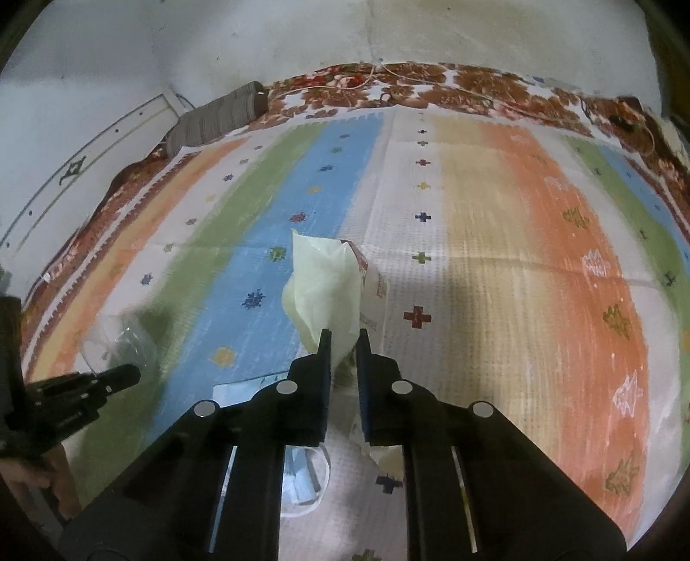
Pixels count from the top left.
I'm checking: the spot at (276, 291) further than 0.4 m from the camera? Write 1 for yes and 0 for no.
0

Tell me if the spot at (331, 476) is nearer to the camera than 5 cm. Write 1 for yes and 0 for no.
0

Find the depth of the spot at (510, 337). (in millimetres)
It's about 161 mm away.

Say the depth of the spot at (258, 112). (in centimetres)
70.1 cm, roughly.

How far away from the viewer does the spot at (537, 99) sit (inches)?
The camera is 17.5 in from the spot at (537, 99).

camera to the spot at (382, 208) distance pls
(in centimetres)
Looks like 28.1 cm.

